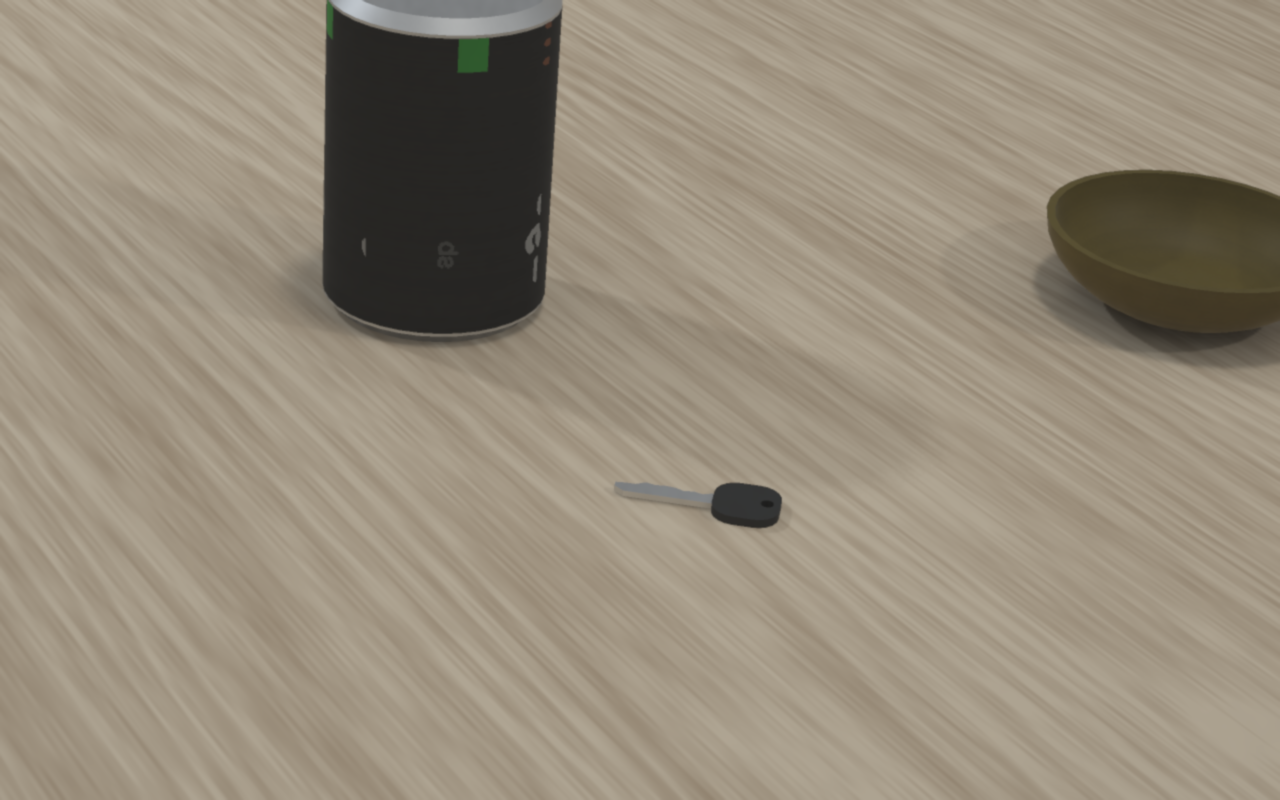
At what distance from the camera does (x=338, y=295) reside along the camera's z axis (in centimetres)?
80.7

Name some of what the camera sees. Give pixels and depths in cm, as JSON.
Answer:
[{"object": "bowl", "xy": [1172, 246], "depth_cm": 89.8}]

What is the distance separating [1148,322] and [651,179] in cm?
19.9

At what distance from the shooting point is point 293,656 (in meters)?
0.64

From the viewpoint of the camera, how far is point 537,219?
0.80m

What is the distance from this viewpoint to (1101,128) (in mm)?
1014

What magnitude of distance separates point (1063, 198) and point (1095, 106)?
171 mm

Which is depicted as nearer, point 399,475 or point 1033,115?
point 399,475

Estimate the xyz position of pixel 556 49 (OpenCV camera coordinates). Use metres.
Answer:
(-0.026, -0.110, 0.781)

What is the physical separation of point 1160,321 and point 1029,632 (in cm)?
19.3

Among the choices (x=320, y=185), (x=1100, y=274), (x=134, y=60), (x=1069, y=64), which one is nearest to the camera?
(x=1100, y=274)

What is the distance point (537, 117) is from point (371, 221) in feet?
0.20

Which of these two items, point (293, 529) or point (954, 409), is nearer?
point (293, 529)

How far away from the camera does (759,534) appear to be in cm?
71.2

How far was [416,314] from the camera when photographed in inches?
31.25

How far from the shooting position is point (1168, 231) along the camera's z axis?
0.90 meters

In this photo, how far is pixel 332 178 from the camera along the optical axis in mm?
793

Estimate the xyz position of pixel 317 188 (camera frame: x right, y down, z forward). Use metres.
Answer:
(-0.117, -0.077, 0.903)
